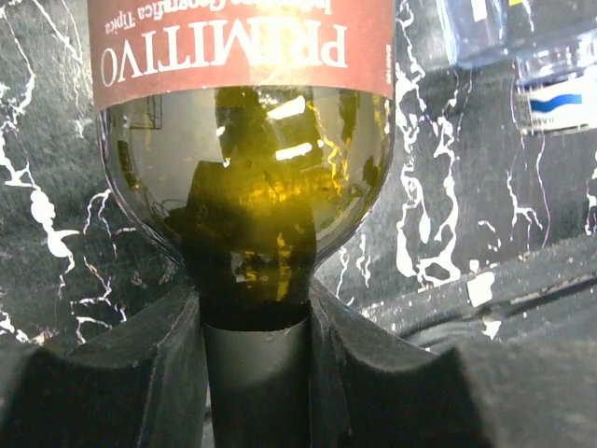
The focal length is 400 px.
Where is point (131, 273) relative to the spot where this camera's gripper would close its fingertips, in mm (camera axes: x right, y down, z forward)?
(-58, 3, 24)

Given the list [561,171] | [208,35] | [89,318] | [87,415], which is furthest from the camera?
[561,171]

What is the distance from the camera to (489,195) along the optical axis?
23.3 centimetres

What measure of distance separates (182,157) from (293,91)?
2.4 cm

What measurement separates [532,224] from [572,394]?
244mm

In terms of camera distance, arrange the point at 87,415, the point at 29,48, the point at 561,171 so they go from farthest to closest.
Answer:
1. the point at 561,171
2. the point at 29,48
3. the point at 87,415

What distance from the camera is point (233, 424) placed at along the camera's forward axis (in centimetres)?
10.1

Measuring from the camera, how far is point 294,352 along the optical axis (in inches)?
3.90

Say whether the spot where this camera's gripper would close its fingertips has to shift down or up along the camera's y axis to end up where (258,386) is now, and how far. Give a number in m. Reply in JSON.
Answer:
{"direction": "down", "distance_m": 0.021}

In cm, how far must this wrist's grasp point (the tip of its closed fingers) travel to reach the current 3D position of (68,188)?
8.6

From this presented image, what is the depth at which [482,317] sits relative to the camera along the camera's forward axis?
25.6 centimetres

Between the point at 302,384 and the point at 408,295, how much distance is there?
14.0cm

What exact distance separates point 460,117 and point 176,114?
7.16 inches

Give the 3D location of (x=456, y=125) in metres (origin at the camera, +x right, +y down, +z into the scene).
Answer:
(0.081, -0.051, 0.217)

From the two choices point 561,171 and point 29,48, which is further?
point 561,171

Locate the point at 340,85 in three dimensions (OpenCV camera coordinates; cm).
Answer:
(0.8, -2.6, 7.6)

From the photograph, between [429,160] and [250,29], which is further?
[429,160]

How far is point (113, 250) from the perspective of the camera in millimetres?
168

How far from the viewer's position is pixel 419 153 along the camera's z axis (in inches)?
8.35

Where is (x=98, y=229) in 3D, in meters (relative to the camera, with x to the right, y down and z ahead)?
(-0.085, 0.002, 0.164)

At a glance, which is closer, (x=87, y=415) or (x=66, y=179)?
(x=87, y=415)

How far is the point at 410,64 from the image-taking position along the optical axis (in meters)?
0.201

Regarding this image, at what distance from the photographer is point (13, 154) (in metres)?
0.148

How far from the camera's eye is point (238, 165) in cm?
7.6

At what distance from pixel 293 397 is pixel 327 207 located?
50 millimetres

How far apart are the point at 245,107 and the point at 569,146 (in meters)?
0.242

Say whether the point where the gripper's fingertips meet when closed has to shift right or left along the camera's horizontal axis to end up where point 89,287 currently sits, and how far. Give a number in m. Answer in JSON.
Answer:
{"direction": "left", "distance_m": 0.075}
